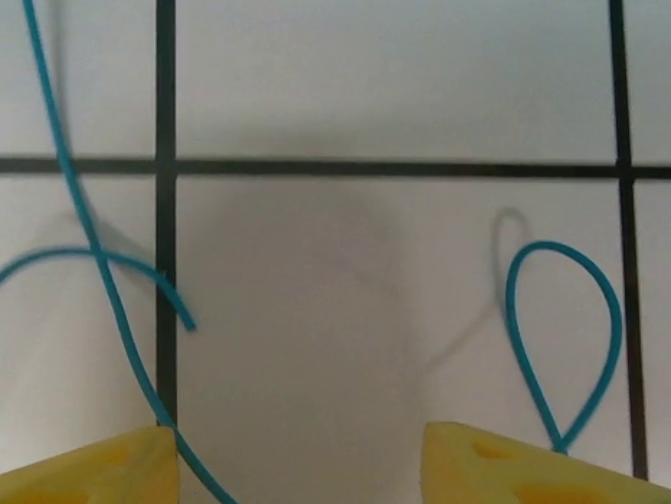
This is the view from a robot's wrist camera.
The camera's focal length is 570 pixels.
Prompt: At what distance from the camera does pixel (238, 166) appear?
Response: ~11.2 centimetres

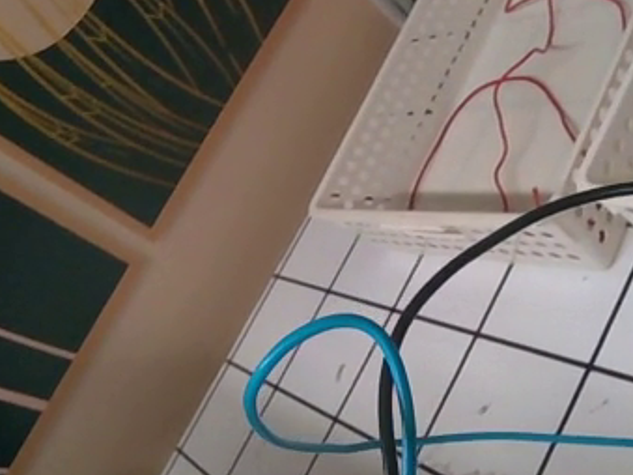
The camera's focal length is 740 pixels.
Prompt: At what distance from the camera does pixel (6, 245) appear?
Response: ~71.9 centimetres

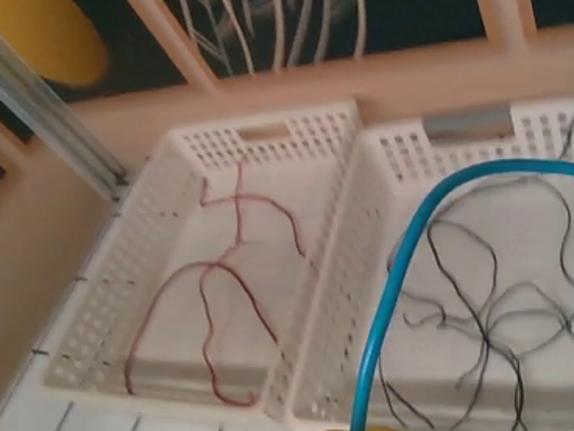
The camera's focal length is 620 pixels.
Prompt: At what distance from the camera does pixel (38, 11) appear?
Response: ~71.7 centimetres

